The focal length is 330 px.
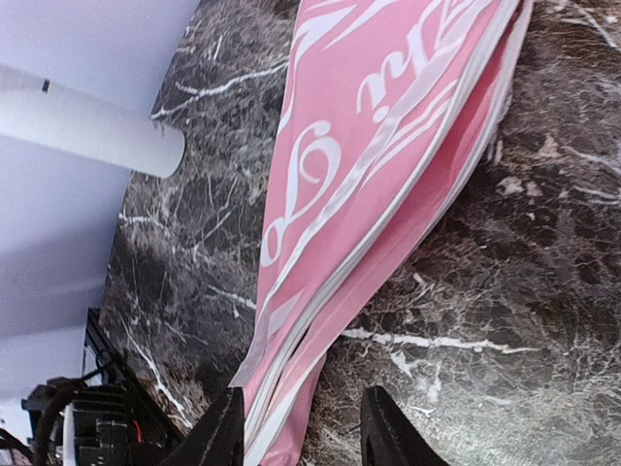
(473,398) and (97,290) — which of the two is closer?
(473,398)

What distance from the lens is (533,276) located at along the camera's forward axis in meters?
0.159

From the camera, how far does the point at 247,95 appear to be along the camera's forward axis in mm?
325

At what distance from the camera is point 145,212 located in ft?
1.363

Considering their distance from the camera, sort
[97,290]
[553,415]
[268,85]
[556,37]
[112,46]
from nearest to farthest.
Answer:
[553,415] < [556,37] < [268,85] < [112,46] < [97,290]

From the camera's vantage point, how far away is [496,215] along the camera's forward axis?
177 millimetres

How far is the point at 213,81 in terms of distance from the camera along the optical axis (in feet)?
1.211

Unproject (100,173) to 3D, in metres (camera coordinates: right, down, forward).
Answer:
(-0.321, -0.096, 0.458)

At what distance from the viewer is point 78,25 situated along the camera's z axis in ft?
1.174

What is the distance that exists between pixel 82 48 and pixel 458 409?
61.8cm

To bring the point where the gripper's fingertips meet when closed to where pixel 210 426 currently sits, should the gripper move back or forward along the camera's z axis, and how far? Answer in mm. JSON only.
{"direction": "back", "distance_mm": 24}

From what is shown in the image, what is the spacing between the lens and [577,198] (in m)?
0.147

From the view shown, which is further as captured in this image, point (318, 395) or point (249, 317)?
point (249, 317)

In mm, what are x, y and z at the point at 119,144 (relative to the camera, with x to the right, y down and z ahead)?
(-197, -97, 315)

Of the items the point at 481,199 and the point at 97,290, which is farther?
the point at 97,290

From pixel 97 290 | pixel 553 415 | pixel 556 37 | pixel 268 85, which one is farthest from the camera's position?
pixel 97 290

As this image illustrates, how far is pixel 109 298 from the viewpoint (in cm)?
45.7

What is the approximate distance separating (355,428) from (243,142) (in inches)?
10.66

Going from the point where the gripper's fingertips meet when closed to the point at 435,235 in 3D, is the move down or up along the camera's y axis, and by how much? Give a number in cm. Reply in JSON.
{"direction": "up", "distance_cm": 5.1}

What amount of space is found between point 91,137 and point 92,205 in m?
0.220

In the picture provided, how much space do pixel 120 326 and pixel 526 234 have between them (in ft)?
1.612

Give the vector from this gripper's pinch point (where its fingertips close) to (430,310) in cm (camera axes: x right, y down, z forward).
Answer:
(8.0, -0.4, 10.0)

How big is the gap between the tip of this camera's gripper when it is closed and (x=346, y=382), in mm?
139

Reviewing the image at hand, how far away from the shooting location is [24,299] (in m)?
0.408

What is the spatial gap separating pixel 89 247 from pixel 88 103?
28.8 centimetres

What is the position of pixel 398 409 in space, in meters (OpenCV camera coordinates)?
(0.025, 0.046, 0.077)

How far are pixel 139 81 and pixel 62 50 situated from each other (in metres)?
0.142
